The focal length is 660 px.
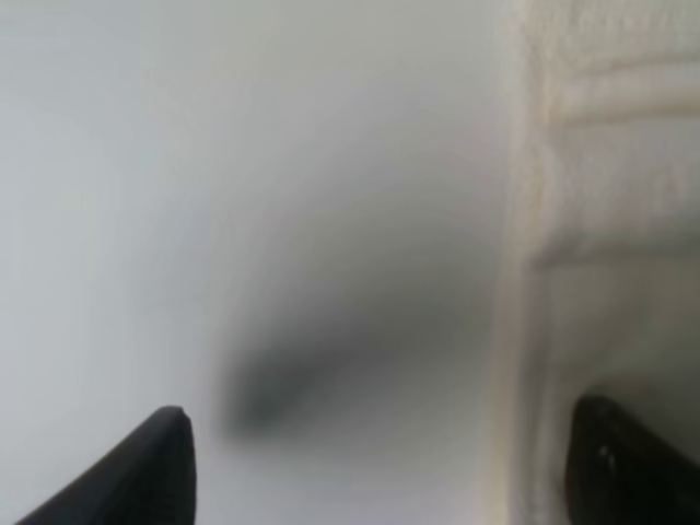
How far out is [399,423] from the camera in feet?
0.41

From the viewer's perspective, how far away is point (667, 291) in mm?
112

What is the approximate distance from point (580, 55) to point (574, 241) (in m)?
0.03

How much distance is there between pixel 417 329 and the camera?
117 mm

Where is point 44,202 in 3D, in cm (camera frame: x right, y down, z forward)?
(-5.1, -1.0, 11.3)

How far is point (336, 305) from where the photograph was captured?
0.385 ft

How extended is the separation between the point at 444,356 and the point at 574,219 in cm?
3.2

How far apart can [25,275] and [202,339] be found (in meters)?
0.03

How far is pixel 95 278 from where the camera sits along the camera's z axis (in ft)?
0.39

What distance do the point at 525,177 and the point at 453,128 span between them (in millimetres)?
15

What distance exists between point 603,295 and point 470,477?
1.67 inches

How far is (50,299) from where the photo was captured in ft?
0.39

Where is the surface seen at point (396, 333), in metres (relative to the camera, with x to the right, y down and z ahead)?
(0.008, 0.013, 0.118)

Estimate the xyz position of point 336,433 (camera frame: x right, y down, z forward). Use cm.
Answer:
(-0.2, 3.3, 12.5)

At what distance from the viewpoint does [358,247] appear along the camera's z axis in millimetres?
113

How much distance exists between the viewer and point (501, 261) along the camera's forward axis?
0.370ft

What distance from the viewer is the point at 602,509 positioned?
0.10m
